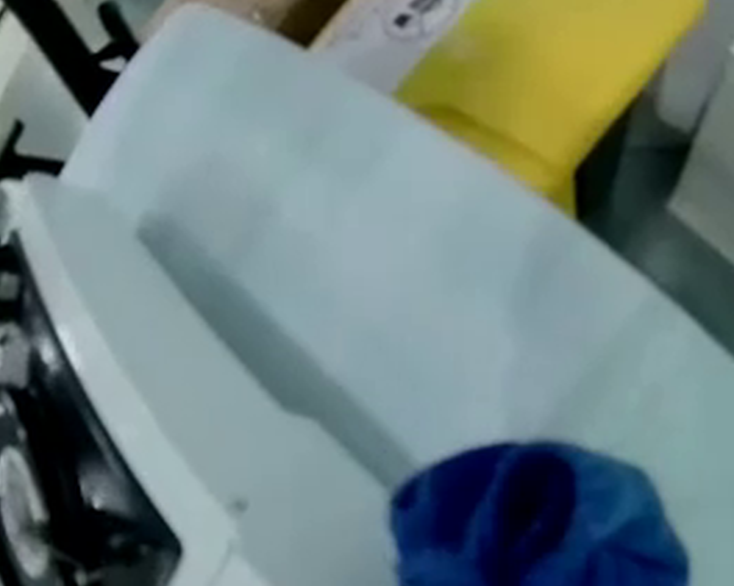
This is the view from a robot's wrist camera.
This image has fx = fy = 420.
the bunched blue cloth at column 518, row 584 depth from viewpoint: 74mm
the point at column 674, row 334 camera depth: 133mm
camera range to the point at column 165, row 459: 129mm
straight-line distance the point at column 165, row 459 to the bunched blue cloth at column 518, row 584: 114mm
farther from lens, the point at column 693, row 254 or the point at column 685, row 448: the point at column 693, row 254
